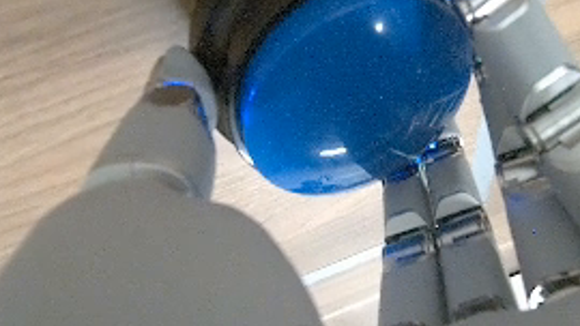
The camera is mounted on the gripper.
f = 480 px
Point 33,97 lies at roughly 17 centimeters from the camera.
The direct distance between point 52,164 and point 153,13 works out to 7 centimeters.
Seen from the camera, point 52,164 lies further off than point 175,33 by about 3 centimeters.
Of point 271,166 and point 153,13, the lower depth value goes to point 271,166.
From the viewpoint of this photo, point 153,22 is 16 centimeters away.
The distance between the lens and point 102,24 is 15 centimeters.
